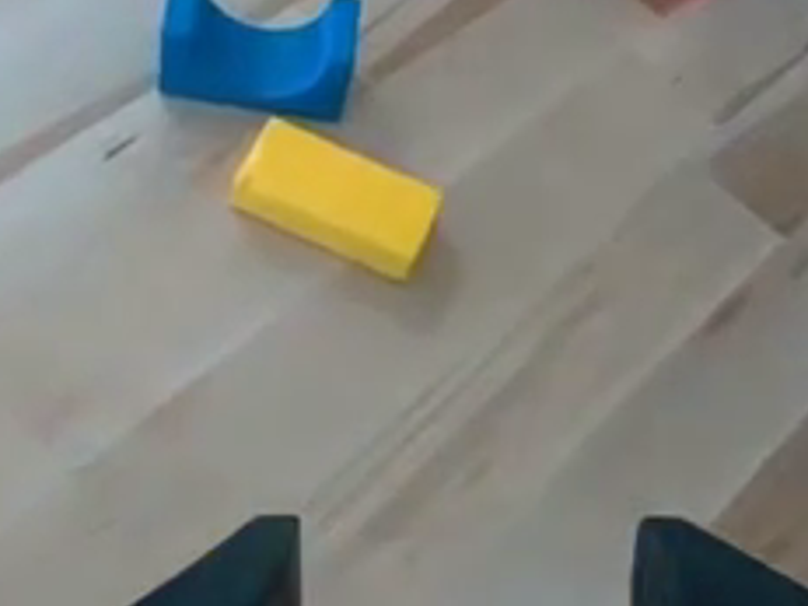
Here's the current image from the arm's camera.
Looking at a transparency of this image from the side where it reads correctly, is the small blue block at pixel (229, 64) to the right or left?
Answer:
left
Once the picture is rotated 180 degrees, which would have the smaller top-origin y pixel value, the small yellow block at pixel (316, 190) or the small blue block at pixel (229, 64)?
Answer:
the small yellow block
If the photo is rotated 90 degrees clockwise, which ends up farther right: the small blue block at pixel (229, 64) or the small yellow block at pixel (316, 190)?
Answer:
the small blue block
